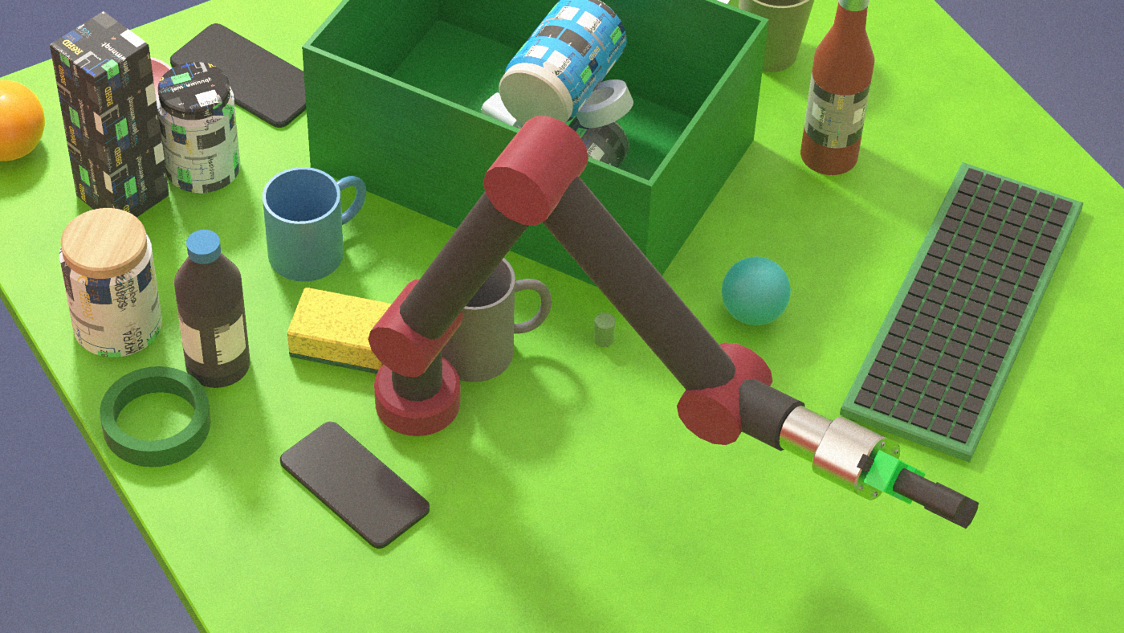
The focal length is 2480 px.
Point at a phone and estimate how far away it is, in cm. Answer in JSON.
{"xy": [355, 484], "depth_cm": 227.0}
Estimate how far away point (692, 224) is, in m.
2.487
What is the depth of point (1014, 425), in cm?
234.7
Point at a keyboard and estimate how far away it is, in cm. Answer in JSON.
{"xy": [963, 312], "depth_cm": 241.7}
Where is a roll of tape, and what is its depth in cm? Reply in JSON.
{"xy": [605, 104], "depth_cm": 246.2}
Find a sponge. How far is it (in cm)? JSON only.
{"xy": [335, 329], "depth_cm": 235.2}
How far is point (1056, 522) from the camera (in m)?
2.275
